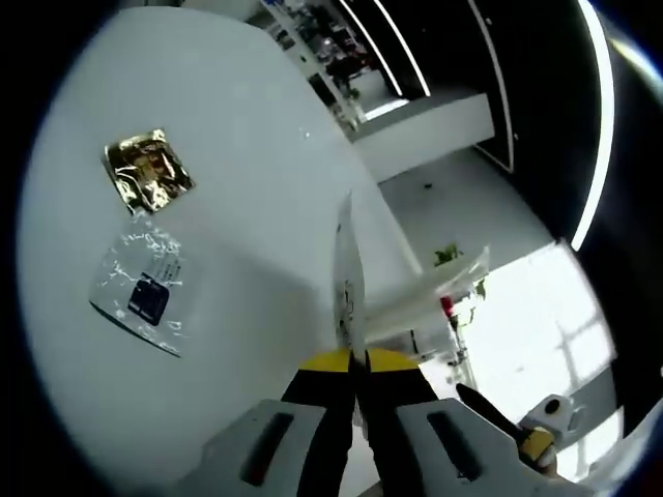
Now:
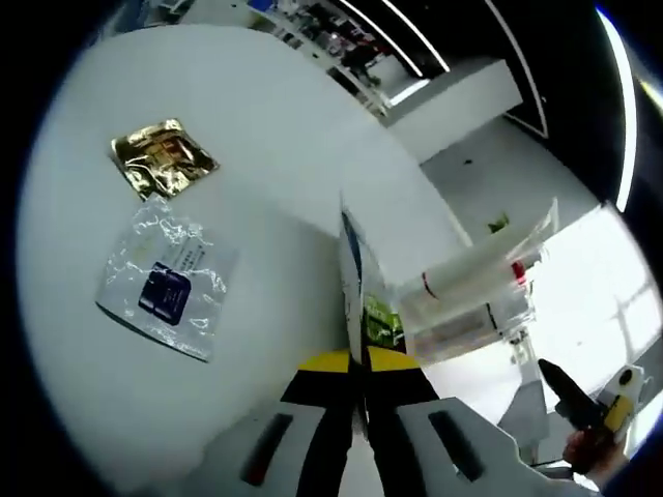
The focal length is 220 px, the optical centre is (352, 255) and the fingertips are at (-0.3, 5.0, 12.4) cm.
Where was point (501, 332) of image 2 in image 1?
[424, 356]
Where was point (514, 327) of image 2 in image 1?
[441, 351]
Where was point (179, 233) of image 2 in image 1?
[160, 248]
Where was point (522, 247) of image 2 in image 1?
[451, 285]
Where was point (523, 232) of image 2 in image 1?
[455, 271]
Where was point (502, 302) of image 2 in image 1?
[428, 329]
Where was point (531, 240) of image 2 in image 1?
[460, 280]
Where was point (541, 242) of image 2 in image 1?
[470, 282]
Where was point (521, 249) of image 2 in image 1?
[450, 286]
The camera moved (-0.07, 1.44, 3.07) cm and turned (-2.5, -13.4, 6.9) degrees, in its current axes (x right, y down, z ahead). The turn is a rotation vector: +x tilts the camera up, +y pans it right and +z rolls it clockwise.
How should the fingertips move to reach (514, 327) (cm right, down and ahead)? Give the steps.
Match in image 1: (441, 351)
Lens distortion: too large to triangulate
Estimated depth ≈ 15.9 cm
Right of the camera ≈ 15.5 cm
Down from the camera ≈ 6.9 cm
Offset = (right, down, depth) - fingertips = (15.5, 6.9, 15.9) - (-0.3, 5.0, 12.4) = (15.8, 1.9, 3.5) cm
Between the fingers? no
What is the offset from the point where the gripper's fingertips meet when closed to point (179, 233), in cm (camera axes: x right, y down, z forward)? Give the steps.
Match in image 1: (160, 248)
Lens distortion: too large to triangulate
Estimated depth ≈ 8.6 cm
Right of the camera ≈ -8.9 cm
Down from the camera ≈ -1.1 cm
Offset = (right, down, depth) - fingertips = (-8.9, -1.1, 8.6) - (-0.3, 5.0, 12.4) = (-8.6, -6.1, -3.8) cm
Between the fingers? no
